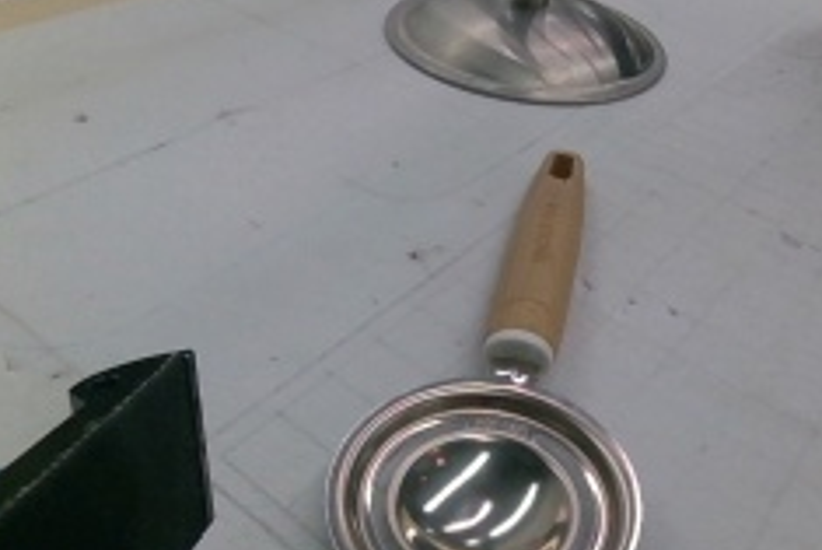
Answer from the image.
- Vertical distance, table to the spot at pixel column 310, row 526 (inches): 0.0
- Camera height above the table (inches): 6.3
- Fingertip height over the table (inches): 3.0
